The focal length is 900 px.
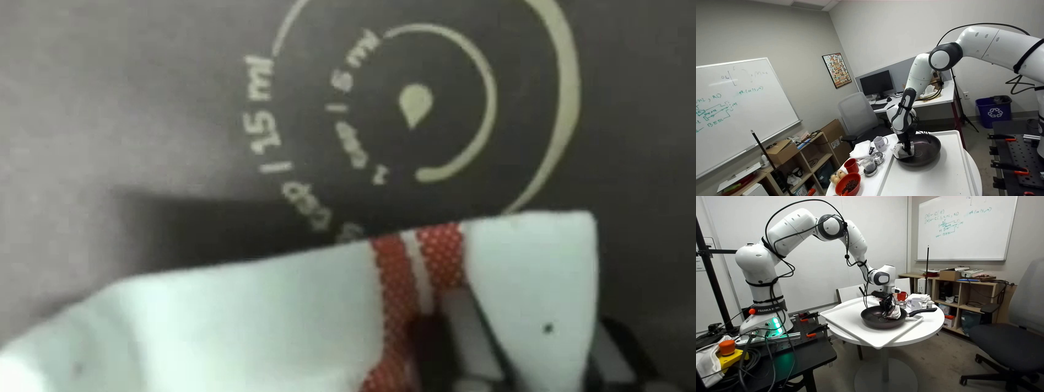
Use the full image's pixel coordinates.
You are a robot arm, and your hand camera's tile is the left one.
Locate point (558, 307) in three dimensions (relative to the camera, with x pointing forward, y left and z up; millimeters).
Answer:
(151, -35, -19)

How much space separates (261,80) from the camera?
0.17 meters

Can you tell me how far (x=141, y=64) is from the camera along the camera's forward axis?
168mm

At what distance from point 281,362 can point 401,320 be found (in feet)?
0.08

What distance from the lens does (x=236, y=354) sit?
166 mm

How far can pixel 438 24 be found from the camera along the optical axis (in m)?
0.17

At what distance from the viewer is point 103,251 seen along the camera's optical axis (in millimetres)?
174

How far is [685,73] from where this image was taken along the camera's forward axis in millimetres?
173

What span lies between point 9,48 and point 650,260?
13.0 centimetres

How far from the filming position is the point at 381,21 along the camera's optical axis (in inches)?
6.61

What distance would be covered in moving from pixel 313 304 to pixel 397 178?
0.099 ft

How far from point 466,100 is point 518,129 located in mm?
12

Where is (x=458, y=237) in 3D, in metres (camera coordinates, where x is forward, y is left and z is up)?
(0.161, -0.020, -0.008)

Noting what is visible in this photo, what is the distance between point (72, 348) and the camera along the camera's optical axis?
6.41 inches

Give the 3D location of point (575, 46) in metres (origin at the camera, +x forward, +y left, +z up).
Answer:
(0.171, -0.042, 0.028)

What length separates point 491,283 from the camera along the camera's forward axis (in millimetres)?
155

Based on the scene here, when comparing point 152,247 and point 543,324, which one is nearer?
point 543,324

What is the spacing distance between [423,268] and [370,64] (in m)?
0.04

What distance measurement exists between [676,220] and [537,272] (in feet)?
0.14
